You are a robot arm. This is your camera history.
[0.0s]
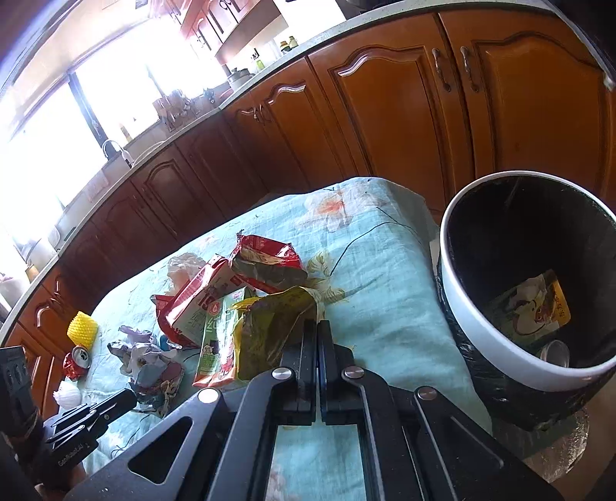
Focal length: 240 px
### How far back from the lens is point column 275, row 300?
About 12.5 centimetres.

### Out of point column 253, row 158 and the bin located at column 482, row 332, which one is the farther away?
Point column 253, row 158.

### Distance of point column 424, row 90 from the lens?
About 42.2 centimetres.

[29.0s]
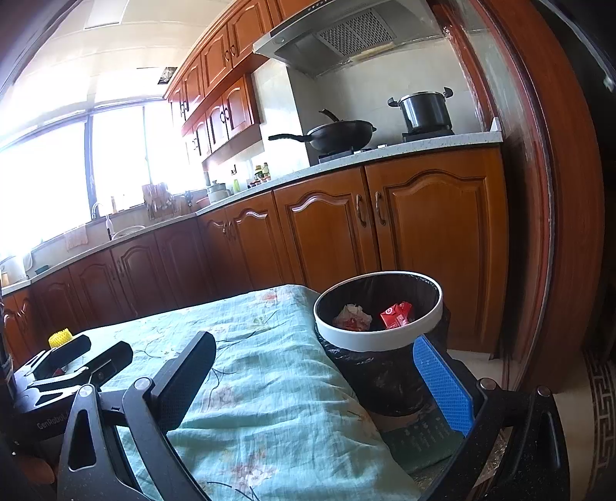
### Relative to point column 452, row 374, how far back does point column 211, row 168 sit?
About 215.2 centimetres.

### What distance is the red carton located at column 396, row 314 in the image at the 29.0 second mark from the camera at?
About 33.6 centimetres.

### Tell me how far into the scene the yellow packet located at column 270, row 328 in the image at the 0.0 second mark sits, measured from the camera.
About 12.6 centimetres.

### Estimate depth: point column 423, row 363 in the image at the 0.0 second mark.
About 11.7 centimetres.

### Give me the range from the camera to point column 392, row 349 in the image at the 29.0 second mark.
About 26.6 centimetres.

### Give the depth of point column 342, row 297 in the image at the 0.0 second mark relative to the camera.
About 18.0 centimetres.

